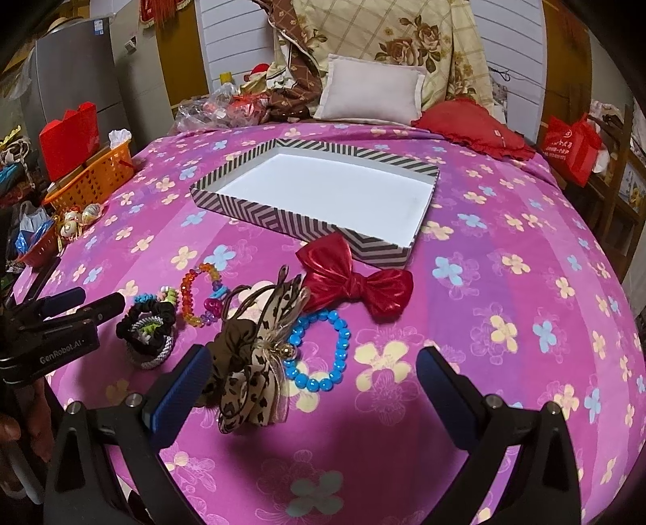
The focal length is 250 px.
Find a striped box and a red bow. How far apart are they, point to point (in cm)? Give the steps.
Striped box: pixel (375, 252), depth ~ 22.4 cm
Red bow: pixel (384, 292), depth ~ 20.0 cm
Gap in the image plane ~ 3.6 cm
Depth gap = 22.4 - 20.0 = 2.4 cm
Total distance = sqrt(gap in the image plane**2 + depth gap**2) = sqrt(3.6**2 + 2.4**2) = 4.3 cm
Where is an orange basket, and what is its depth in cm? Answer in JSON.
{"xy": [111, 170], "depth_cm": 47.8}
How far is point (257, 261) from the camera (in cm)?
26.1
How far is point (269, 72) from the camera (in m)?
0.807
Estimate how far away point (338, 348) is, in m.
0.183
